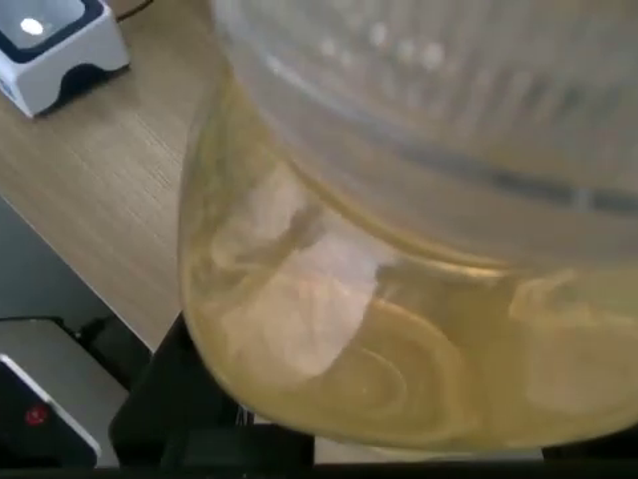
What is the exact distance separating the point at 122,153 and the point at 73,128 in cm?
5.1

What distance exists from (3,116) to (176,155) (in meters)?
0.15

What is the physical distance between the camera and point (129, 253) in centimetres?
38.6

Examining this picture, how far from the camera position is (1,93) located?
0.42m

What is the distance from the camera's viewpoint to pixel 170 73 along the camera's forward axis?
18.19 inches

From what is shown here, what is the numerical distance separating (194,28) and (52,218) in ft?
0.86

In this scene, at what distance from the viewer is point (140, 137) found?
427 mm

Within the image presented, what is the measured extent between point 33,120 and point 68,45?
3.19 inches

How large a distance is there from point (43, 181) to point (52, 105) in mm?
75

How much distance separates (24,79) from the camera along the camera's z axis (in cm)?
37.3

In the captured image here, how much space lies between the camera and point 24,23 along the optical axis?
381 millimetres

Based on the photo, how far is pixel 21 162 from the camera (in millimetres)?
396

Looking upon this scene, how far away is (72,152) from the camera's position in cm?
40.9

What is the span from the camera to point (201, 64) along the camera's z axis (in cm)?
47.5

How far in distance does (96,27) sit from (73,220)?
169 mm

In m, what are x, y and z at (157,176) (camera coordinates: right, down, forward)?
(-0.151, -0.060, 0.416)

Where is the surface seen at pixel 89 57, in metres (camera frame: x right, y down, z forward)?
(-0.209, -0.166, 0.406)

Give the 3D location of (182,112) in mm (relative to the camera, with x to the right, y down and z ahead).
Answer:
(-137, -129, 447)
